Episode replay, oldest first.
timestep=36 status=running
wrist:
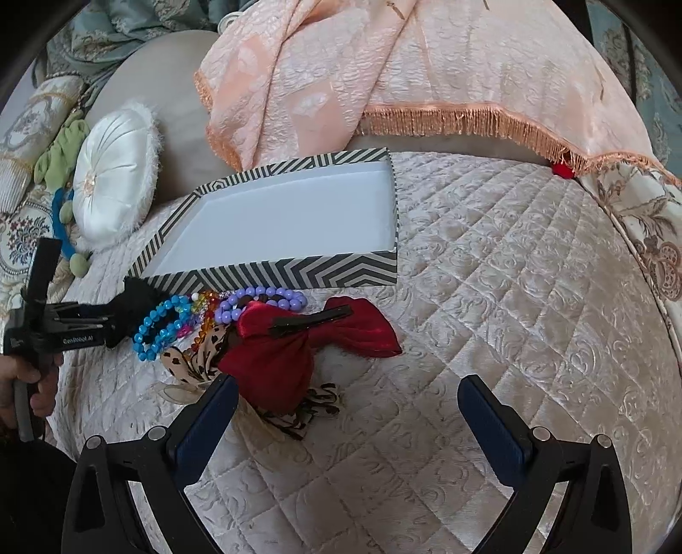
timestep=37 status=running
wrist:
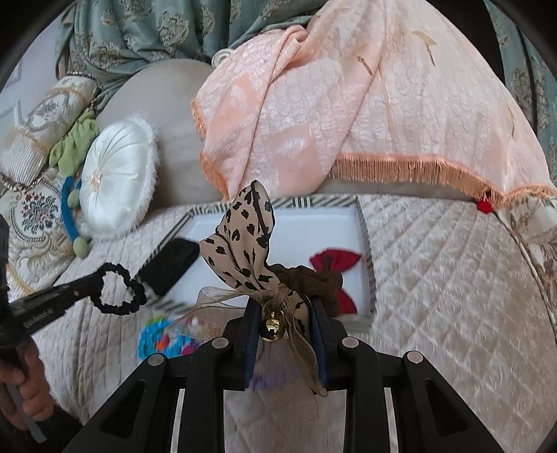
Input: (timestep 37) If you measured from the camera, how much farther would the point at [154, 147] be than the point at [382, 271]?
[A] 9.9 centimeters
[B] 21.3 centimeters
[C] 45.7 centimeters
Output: [B] 21.3 centimeters
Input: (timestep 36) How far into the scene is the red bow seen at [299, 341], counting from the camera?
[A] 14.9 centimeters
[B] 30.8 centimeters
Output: [A] 14.9 centimeters
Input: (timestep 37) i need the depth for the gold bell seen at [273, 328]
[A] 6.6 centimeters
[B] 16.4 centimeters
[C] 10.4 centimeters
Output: [C] 10.4 centimeters
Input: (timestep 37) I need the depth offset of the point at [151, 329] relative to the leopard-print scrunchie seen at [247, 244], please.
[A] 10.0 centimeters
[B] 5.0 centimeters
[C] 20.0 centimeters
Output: [A] 10.0 centimeters
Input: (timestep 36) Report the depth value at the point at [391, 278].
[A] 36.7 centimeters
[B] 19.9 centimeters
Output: [B] 19.9 centimeters
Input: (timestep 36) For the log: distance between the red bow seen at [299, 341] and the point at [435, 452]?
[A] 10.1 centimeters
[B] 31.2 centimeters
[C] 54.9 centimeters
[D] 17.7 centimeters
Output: [A] 10.1 centimeters
